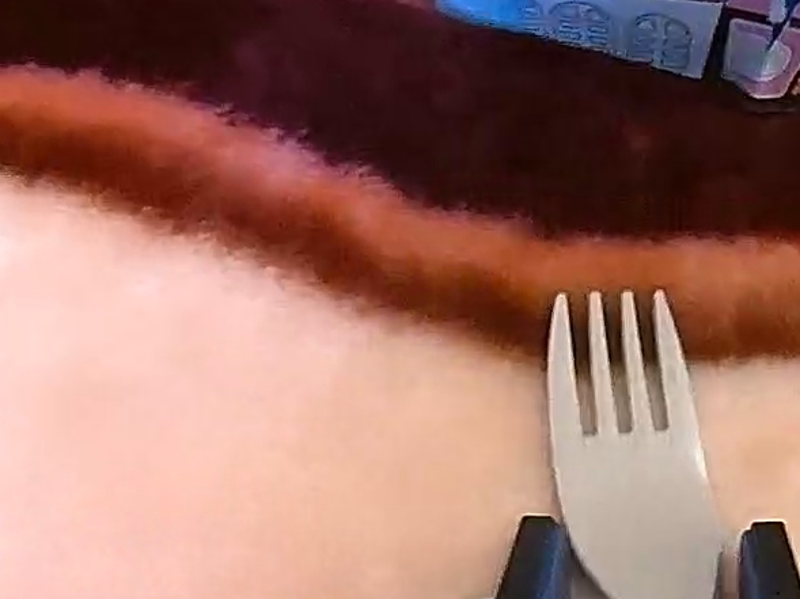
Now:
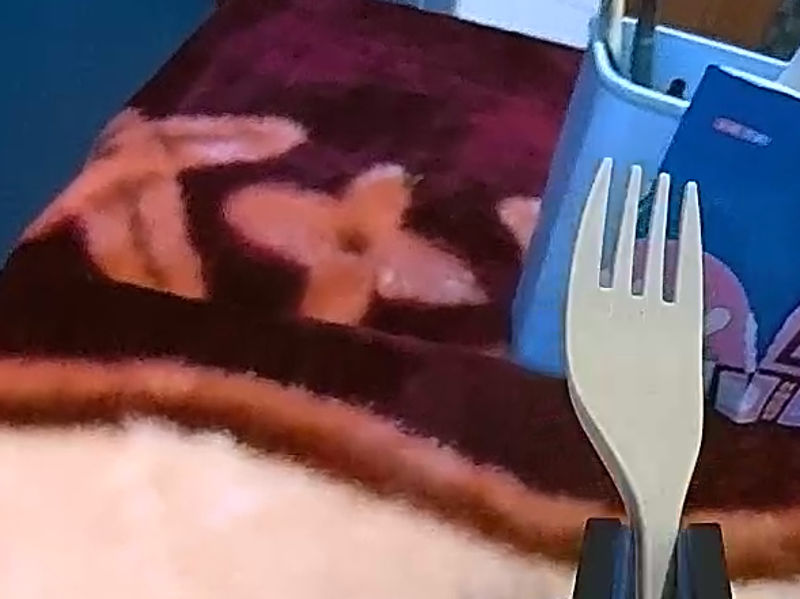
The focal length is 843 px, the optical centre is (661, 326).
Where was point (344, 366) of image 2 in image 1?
[152, 35]
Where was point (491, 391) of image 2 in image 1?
[373, 50]
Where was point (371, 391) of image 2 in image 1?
[187, 68]
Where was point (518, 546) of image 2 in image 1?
[378, 298]
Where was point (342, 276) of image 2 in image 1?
out of view
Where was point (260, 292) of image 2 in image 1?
out of view
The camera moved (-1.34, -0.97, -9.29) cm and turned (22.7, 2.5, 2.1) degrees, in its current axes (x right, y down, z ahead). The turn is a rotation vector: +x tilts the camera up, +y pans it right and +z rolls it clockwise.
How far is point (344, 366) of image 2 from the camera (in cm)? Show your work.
Match in image 1: (152, 35)
Lens distortion: too large to triangulate
Depth ≈ 24.2 cm
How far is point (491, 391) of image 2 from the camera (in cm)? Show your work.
Match in image 1: (373, 50)
Lens distortion: too large to triangulate
Depth ≈ 25.5 cm
